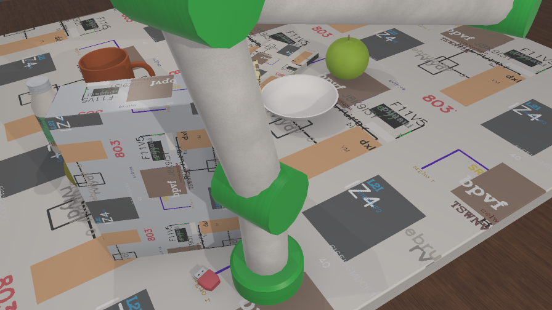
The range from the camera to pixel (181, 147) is 42.2 cm.
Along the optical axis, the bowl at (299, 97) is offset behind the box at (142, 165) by 33.7 cm.
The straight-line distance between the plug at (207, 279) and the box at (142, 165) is 15.5 cm.
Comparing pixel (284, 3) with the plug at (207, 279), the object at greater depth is the plug at (207, 279).
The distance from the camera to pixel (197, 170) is 44.4 cm.
